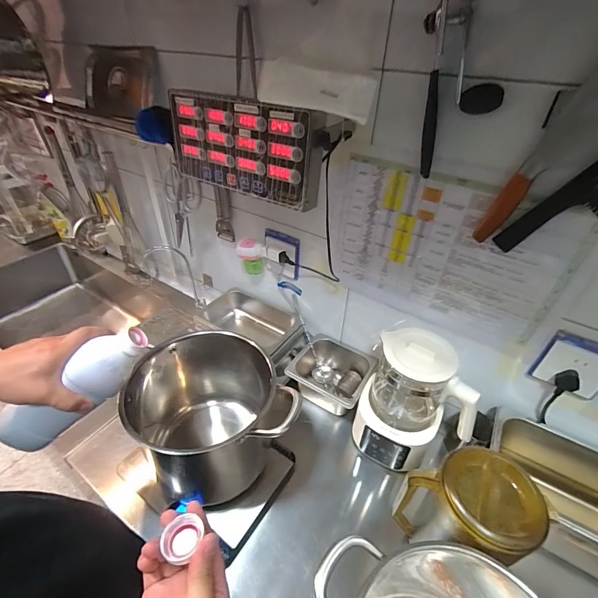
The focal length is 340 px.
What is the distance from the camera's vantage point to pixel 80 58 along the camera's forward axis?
0.840 meters

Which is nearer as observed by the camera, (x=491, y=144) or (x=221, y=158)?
(x=491, y=144)

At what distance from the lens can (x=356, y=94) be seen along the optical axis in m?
0.412

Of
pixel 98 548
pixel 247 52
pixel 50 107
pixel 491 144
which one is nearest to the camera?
pixel 98 548

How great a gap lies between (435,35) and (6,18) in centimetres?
74.4

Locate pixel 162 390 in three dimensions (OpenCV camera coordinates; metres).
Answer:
(-0.272, 0.183, 0.668)

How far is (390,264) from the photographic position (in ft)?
2.062

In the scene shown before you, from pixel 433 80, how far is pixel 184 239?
22.72 inches

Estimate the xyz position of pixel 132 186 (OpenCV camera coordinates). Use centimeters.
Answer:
(-46.9, -31.7, 94.3)

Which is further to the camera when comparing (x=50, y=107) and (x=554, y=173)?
(x=50, y=107)

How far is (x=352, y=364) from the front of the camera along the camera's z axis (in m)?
0.816

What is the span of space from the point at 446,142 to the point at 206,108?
13.90 inches

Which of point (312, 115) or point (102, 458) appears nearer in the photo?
point (312, 115)

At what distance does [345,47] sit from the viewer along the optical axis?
404 mm

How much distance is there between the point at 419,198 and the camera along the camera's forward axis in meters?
0.533

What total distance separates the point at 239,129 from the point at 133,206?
0.685 metres

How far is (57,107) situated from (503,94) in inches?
33.56

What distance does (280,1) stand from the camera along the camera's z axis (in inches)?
25.37

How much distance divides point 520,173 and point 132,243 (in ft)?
2.878

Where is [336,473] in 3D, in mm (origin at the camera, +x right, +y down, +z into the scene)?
(77, 356, 687)

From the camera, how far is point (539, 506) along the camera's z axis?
0.418 m

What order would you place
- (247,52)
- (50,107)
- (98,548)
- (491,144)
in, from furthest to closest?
1. (50,107)
2. (247,52)
3. (491,144)
4. (98,548)

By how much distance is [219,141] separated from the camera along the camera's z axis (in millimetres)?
535
